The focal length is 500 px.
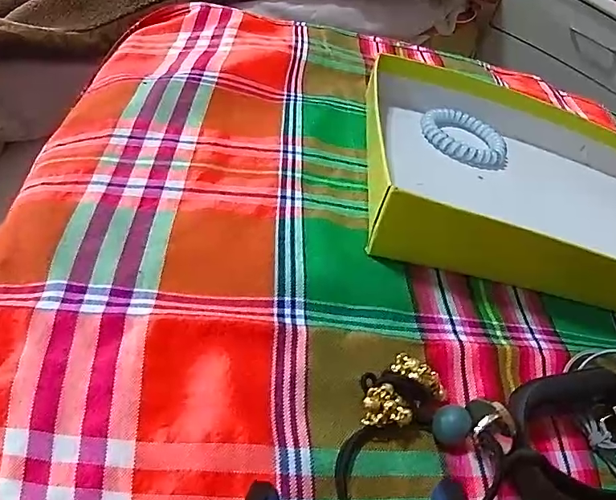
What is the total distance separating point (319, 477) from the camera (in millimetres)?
131

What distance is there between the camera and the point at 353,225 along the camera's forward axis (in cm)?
21.2

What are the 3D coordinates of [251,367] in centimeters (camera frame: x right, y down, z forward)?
(-1.8, 3.7, 15.2)

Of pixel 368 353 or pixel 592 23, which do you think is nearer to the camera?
pixel 368 353

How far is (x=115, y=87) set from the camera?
0.266m

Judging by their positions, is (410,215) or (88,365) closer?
(88,365)

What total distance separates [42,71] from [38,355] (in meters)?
0.312

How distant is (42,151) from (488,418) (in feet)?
0.792

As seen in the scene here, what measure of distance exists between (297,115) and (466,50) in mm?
795

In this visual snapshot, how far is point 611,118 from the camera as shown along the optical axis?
15.90 inches

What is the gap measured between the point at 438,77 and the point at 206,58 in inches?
5.61

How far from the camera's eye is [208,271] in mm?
178

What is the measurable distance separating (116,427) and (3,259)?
8.9cm

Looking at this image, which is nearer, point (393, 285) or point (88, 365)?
point (88, 365)

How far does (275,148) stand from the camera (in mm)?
244

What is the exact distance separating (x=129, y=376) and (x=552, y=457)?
0.146 m

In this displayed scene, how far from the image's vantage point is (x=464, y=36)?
2.955 ft

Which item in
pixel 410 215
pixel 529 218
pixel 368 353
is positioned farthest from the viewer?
pixel 529 218

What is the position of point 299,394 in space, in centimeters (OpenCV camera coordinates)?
(-0.3, 4.5, 14.9)

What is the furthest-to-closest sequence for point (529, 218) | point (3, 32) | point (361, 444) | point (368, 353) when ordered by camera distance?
point (3, 32) > point (529, 218) > point (368, 353) > point (361, 444)

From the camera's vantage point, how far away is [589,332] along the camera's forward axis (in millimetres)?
196

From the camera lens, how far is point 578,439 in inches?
6.10

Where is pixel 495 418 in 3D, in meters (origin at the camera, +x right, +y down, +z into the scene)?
(0.058, 0.051, 0.139)
